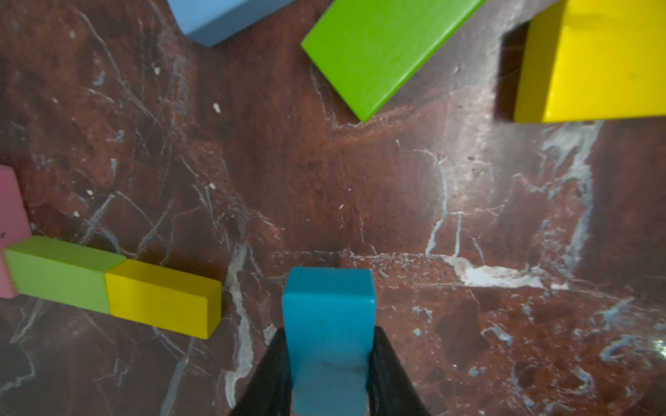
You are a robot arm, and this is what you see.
**I'd like the distance from the camera to the spot at x=417, y=329. Tell me briefly.**
The spot at x=417, y=329 is at a depth of 116 mm.

**Check: the spot at x=131, y=133 nearer than 230 mm to camera?**
yes

**Going by depth from the camera, is the spot at x=244, y=328 the nearer one relative to the spot at x=181, y=51?**
no

**how far is it the spot at x=244, y=328 to the spot at x=417, y=329
Tell me briefly.**
The real-world distance between the spot at x=244, y=328 and the spot at x=417, y=329 is approximately 91 mm.

**Depth reading at the spot at x=382, y=110? Tell me briefly.**
The spot at x=382, y=110 sits 87 mm from the camera.

